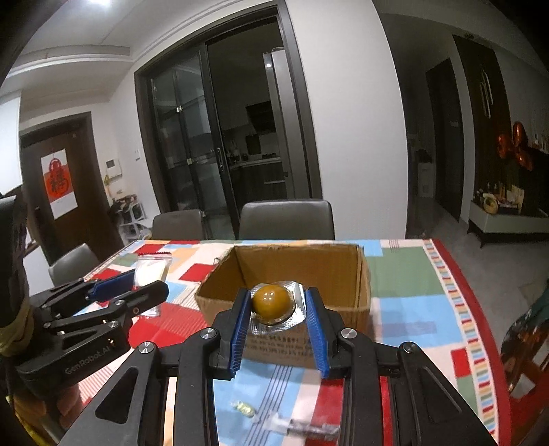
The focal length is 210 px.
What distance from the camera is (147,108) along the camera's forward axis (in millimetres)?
1483

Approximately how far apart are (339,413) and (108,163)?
2.65 meters

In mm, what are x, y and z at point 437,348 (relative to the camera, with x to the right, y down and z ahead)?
(277, 194, 250)

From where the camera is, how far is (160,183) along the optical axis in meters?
1.83

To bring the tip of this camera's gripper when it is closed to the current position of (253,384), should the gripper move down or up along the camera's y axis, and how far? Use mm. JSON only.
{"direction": "down", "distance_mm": 202}

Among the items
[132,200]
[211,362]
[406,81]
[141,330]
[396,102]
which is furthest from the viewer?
[406,81]

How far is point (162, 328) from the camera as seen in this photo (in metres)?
0.41

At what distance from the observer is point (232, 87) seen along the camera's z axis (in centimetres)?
298.7

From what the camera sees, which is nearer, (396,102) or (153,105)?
(396,102)

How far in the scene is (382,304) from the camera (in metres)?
0.39

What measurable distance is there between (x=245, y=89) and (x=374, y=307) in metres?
3.77

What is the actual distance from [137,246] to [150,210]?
120.0 cm

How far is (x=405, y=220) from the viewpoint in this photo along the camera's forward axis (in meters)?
1.27

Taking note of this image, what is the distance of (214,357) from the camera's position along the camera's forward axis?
0.07 m

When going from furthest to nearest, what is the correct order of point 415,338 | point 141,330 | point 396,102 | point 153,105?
1. point 153,105
2. point 396,102
3. point 141,330
4. point 415,338

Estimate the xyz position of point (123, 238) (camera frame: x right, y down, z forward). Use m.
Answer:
(-1.766, 0.026, 1.962)

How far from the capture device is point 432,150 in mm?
2476

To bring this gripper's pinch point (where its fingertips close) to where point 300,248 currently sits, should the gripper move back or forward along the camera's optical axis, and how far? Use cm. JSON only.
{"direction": "forward", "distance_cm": 22.9}

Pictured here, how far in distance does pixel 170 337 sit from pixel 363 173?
1315 mm

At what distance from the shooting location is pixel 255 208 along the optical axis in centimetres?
82.6

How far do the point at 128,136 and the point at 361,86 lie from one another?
7.023 feet

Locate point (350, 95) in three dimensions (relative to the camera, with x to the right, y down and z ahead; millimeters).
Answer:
(442, -859, 1026)

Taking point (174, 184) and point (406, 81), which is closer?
point (174, 184)

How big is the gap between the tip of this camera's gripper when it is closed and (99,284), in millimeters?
155

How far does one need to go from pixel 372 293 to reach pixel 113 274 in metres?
0.95

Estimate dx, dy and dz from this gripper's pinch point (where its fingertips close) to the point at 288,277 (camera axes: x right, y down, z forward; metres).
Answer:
(0.020, 0.039, 0.261)

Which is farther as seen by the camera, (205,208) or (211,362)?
(205,208)
